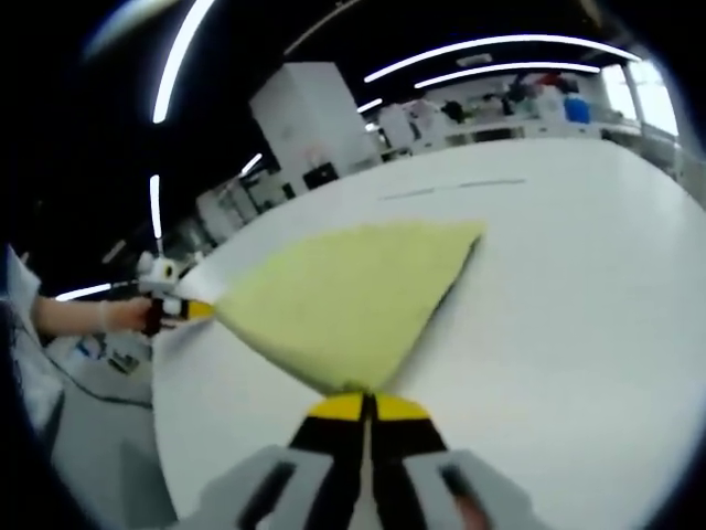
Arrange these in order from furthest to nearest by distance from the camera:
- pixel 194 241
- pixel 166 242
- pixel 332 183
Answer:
pixel 194 241 → pixel 166 242 → pixel 332 183

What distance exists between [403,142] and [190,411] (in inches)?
101.82

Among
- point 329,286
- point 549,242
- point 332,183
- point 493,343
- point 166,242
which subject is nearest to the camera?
point 493,343

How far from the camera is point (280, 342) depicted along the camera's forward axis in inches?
7.68

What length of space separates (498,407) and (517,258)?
4.95 inches

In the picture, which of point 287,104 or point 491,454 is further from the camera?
point 287,104

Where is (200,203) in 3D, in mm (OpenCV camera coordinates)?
(-4159, -2067, 4557)

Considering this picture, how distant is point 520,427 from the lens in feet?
0.24

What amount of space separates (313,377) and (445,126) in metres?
2.53

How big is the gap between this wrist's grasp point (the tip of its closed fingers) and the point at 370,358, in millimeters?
15

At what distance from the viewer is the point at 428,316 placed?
147mm

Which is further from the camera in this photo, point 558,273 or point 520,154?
point 520,154

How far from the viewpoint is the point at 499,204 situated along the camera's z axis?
0.25m

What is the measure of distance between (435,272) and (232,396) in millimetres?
205

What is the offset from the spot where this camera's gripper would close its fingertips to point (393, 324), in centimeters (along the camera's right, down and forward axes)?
(0.8, -3.0, 2.2)

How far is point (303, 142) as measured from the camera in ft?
8.10

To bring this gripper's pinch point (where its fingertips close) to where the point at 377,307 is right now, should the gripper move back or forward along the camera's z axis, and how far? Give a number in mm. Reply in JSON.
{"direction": "forward", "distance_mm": 41}

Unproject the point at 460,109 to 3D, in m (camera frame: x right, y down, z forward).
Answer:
(2.372, -4.290, 4.106)

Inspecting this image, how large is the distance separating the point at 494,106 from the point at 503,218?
20.077ft

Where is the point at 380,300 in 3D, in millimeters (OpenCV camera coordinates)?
(12, 12, 174)

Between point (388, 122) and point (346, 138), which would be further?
point (346, 138)

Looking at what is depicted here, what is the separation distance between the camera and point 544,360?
0.298ft

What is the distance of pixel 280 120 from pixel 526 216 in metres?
3.28

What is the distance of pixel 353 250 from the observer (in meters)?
0.29

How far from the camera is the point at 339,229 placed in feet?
1.32

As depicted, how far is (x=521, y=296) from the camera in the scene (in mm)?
131

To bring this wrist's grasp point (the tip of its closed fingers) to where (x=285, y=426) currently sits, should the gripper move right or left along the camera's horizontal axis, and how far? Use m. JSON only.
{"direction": "left", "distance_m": 0.063}
